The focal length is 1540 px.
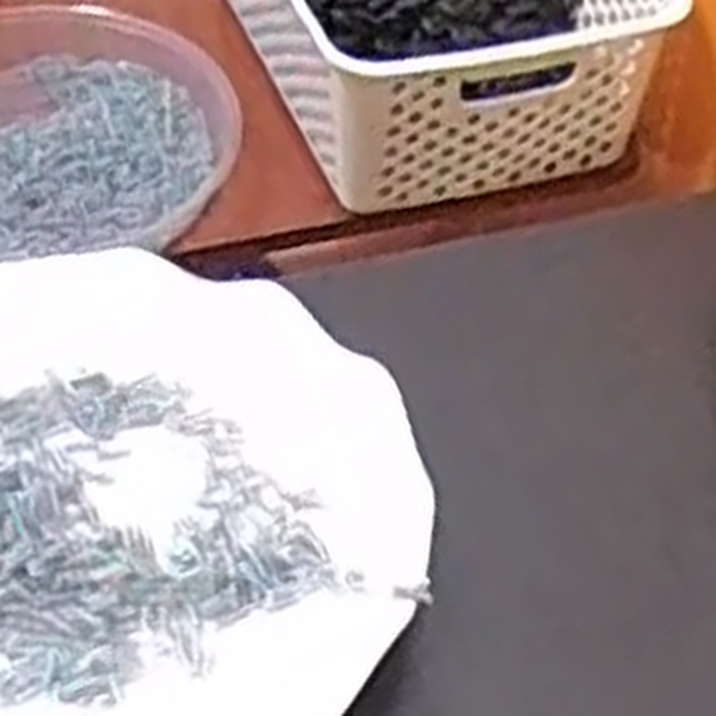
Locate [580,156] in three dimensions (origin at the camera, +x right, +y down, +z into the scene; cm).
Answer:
(12.9, -11.8, 90.4)

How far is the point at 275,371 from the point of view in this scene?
1.539 feet

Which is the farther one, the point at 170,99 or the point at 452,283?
the point at 170,99

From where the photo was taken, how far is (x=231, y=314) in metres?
0.476

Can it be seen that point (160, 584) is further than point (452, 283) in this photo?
No

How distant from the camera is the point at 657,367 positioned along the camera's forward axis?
496 millimetres

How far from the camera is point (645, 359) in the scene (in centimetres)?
49.7

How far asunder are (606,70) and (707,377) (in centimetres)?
39.0

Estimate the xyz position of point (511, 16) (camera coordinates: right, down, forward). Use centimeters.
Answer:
(9.3, -20.7, 93.4)

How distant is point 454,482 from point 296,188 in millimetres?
528

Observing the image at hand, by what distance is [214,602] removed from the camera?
0.420 metres

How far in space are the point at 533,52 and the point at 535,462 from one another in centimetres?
40.5

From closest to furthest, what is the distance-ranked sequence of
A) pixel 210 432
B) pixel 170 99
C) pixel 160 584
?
pixel 160 584 → pixel 210 432 → pixel 170 99

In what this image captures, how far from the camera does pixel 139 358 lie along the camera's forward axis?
0.473 m

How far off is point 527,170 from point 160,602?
53.1cm

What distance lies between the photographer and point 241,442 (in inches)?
18.24

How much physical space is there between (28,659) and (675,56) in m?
0.625

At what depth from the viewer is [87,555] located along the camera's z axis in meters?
0.421

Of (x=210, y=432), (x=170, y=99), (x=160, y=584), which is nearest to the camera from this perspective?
(x=160, y=584)

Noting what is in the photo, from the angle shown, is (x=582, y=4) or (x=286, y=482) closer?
(x=286, y=482)

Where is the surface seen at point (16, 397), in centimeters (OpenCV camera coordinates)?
(-10.4, 1.2, 46.5)

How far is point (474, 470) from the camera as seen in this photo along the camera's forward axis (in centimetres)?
44.9

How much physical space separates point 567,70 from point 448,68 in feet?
0.247
